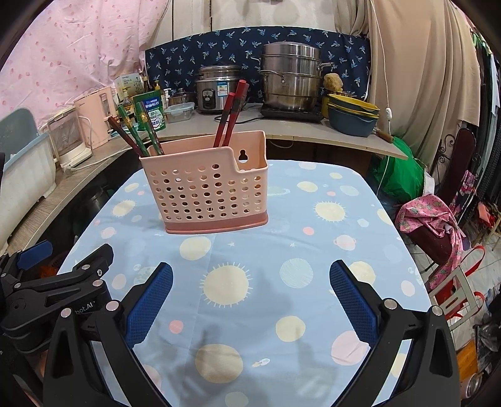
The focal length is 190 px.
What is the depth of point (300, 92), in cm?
70.1
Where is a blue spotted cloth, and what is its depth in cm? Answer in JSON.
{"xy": [251, 325], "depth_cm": 20.2}
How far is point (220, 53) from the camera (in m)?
0.869
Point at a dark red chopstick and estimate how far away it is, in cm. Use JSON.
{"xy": [228, 103], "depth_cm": 18.7}
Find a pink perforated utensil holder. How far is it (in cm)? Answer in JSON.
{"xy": [206, 190], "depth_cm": 27.4}
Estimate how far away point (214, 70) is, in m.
0.740
